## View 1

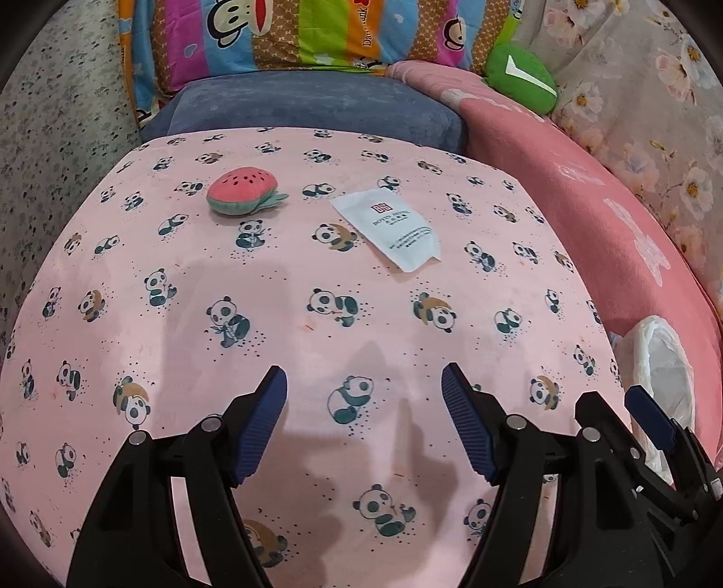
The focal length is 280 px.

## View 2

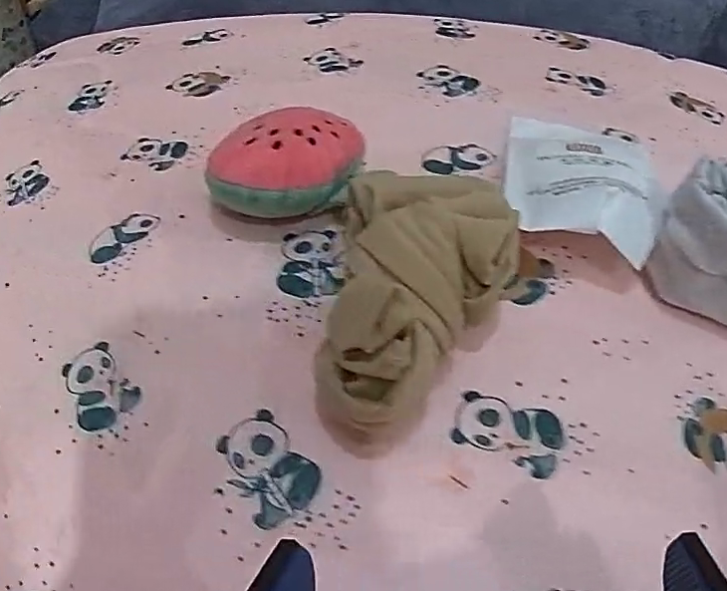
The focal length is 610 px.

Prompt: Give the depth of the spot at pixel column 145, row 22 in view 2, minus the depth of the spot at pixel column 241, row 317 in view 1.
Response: 27.9 centimeters

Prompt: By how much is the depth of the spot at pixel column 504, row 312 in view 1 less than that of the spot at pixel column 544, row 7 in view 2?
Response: 31.2 centimeters

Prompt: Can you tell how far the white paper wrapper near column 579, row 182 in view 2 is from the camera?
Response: 21.2 centimeters

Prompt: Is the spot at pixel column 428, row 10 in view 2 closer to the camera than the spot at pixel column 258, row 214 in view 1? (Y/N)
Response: N

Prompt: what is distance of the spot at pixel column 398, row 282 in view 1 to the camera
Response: 21.7 centimeters

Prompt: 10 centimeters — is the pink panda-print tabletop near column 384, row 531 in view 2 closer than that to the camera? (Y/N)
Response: N

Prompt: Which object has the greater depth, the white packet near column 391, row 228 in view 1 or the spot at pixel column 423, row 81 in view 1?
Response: the spot at pixel column 423, row 81 in view 1

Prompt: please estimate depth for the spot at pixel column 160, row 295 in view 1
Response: 17.1 centimeters

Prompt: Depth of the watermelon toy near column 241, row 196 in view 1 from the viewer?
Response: 20.2 centimeters

